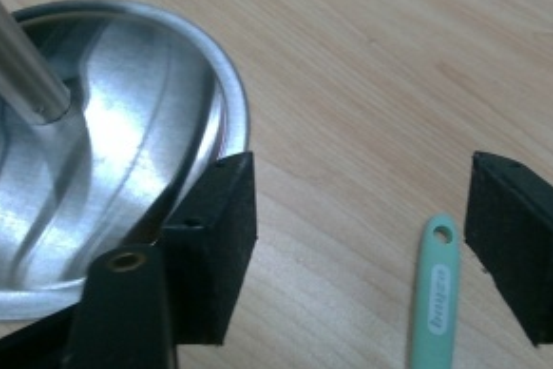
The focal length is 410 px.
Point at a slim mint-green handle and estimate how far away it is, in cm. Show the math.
Position in the image: (434, 312)
Endpoints: (416, 298), (456, 301)
Apparent span = √((456 - 416)² + (301 - 298)²) = 40 px
True span ≈ 1.5 cm
Depth = focal length · true span / apparent span = 410 · 1.5 / 40 = 15.4 cm
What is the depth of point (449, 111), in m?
0.19
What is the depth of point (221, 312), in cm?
7.5
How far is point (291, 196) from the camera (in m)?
0.17
